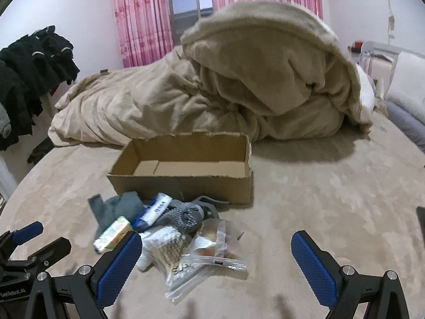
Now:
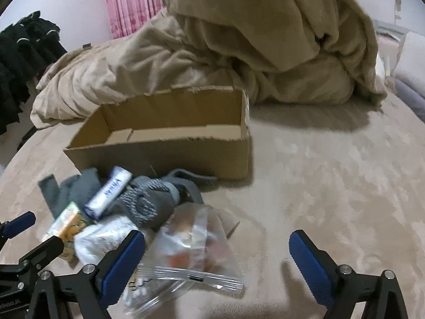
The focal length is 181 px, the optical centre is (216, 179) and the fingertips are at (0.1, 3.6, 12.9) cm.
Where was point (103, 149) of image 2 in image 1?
[145, 178]
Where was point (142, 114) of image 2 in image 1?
[167, 149]
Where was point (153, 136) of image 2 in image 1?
[182, 171]
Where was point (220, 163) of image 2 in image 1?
[231, 192]
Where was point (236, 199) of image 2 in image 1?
[242, 216]
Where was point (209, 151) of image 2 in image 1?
[224, 185]
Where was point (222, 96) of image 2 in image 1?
[231, 140]
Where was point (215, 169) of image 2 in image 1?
[227, 196]
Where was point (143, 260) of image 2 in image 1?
[184, 253]
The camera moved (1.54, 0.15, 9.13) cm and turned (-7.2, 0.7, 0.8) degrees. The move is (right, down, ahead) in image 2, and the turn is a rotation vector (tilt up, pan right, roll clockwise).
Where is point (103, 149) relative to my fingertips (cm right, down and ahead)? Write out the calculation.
Same point in image 1: (145, 178)
Lens distortion: too large to triangulate
Depth ≈ 18.1 cm
Right of the camera ≈ -13.3 cm
Down from the camera ≈ -3.5 cm
From the fingertips = (right, down, depth) - fingertips = (-13.3, -3.5, 18.1) - (0.1, 3.6, 12.9) = (-13.4, -7.1, 5.2) cm
Between the fingers? no
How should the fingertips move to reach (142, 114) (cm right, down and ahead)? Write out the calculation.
Same point in image 1: (167, 149)
Lens distortion: too large to triangulate
Depth ≈ 27.6 cm
Right of the camera ≈ -12.7 cm
Down from the camera ≈ -11.1 cm
From the fingertips = (right, down, depth) - fingertips = (-12.7, -11.1, 27.6) - (0.1, 3.6, 12.9) = (-12.8, -14.7, 14.7) cm
Between the fingers? no
